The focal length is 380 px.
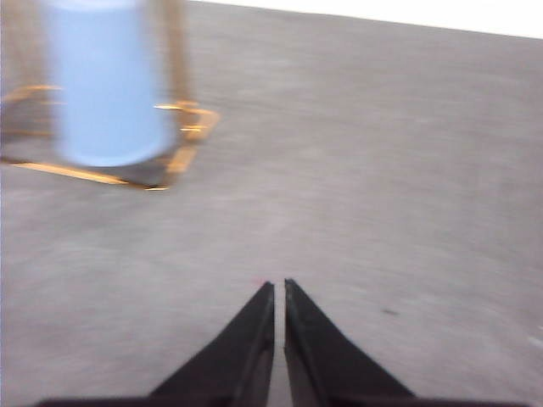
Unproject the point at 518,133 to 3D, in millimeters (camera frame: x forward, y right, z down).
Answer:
(419, 260, -75)

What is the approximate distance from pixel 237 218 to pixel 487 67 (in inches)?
17.16

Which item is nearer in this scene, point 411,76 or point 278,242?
point 278,242

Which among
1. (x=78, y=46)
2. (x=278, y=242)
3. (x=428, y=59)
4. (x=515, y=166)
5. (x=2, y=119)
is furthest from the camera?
(x=428, y=59)

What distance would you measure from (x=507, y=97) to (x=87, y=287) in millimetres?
497

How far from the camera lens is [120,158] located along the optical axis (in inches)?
11.47

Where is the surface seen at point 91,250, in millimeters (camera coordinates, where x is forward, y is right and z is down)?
(287, -139, 36)

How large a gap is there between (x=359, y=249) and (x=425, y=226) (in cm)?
6.3

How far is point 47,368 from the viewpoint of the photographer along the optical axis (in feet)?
0.735

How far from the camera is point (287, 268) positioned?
0.926 ft

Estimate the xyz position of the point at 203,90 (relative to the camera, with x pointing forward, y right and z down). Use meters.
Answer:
(0.461, -0.090, -0.135)

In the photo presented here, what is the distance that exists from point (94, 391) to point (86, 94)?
0.617ft

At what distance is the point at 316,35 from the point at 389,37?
11.3 centimetres

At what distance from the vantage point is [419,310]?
0.859 ft

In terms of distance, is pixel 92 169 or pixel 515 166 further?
pixel 515 166

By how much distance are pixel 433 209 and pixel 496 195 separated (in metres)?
0.065

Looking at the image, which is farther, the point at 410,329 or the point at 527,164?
the point at 527,164

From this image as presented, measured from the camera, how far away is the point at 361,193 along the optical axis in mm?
342

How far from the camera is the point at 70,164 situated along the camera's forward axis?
1.165 feet

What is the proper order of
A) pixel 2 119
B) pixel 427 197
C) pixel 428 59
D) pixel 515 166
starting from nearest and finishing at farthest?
pixel 427 197, pixel 515 166, pixel 2 119, pixel 428 59

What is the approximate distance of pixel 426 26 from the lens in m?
0.629

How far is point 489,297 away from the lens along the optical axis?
27.1 centimetres

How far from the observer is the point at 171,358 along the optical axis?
0.232 m
